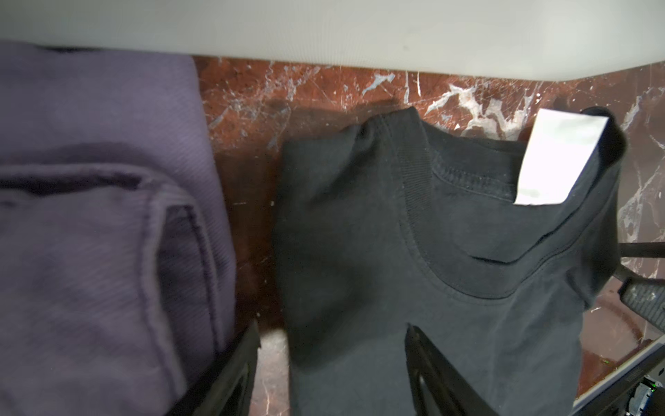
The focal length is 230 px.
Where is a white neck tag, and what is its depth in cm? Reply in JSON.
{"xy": [566, 133], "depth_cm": 12.2}
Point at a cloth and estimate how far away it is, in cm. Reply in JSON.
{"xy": [405, 240], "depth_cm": 11.6}
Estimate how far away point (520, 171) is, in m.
0.13
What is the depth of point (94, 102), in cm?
7.3
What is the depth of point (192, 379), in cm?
7.3
